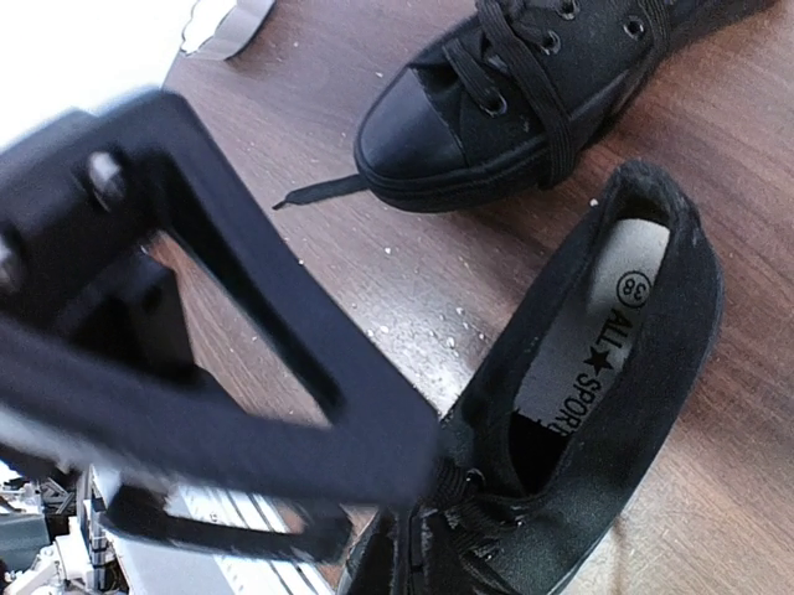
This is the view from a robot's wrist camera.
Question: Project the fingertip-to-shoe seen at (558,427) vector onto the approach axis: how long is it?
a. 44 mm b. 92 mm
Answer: a. 44 mm

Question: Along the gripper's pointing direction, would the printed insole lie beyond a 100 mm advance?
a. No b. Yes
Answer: a. No

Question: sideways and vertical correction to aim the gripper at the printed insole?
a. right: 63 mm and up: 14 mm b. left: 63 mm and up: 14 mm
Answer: a. right: 63 mm and up: 14 mm

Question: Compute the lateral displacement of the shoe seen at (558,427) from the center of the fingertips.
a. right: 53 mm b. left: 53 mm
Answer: a. right: 53 mm

